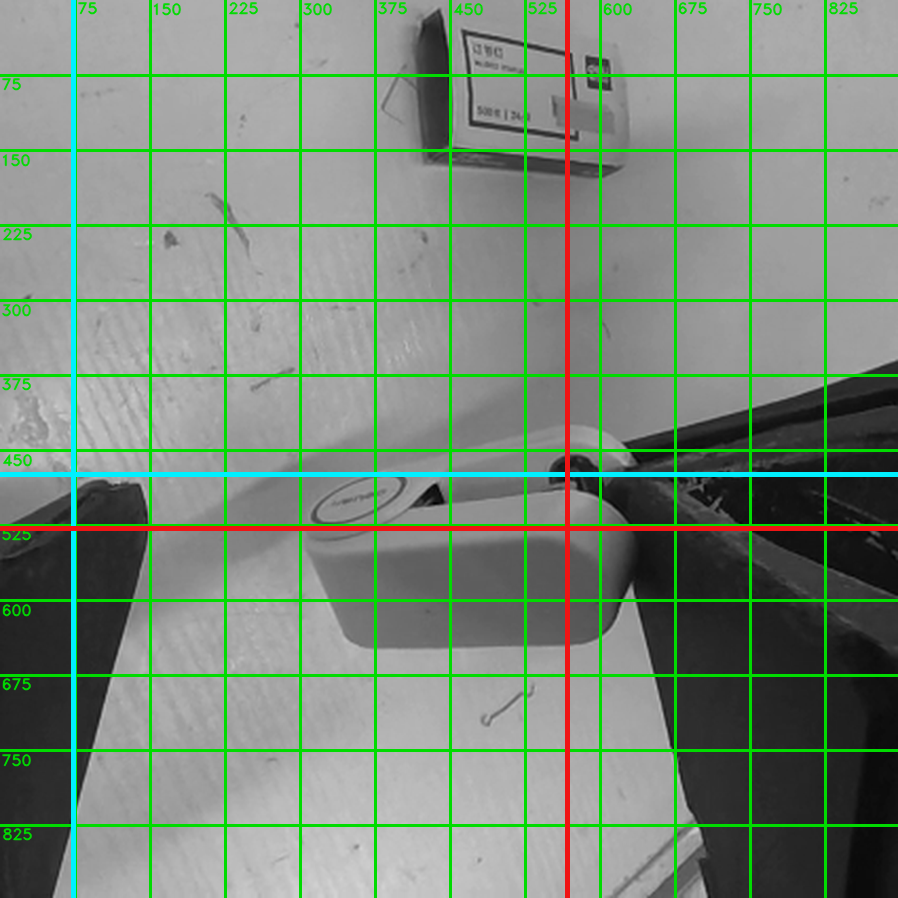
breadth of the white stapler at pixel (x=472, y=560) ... 39 mm
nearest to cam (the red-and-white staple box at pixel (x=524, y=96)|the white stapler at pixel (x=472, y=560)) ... the white stapler
